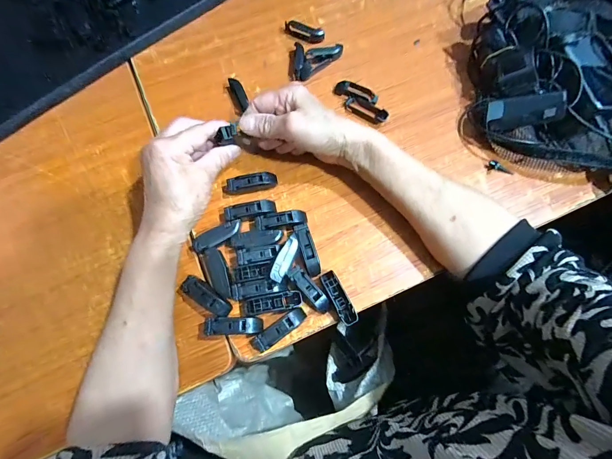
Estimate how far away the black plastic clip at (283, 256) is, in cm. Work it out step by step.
Edges: (295, 236), (273, 281)
Physical span ≈ 5.0 cm
Span in pixels = √((295 - 273)² + (281 - 236)²) = 50 px
Focal length ≈ 310 px
Distance = focal length × physical span / span in pixels = 310 × 5.0 / 50 = 31.0 cm
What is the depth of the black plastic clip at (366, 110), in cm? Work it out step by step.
Edges: (345, 99), (387, 119)
Physical span ≈ 5.8 cm
Span in pixels = √((387 - 345)² + (119 - 99)²) = 47 px
Distance = focal length × physical span / span in pixels = 310 × 5.8 / 47 = 38.3 cm
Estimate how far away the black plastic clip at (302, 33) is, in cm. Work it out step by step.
Edges: (284, 26), (324, 38)
Physical span ≈ 5.8 cm
Span in pixels = √((324 - 284)² + (38 - 26)²) = 42 px
Distance = focal length × physical span / span in pixels = 310 × 5.8 / 42 = 42.8 cm
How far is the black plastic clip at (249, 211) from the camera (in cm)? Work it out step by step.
Edges: (223, 215), (275, 206)
Physical span ≈ 5.9 cm
Span in pixels = √((275 - 223)² + (215 - 206)²) = 53 px
Distance = focal length × physical span / span in pixels = 310 × 5.9 / 53 = 34.5 cm
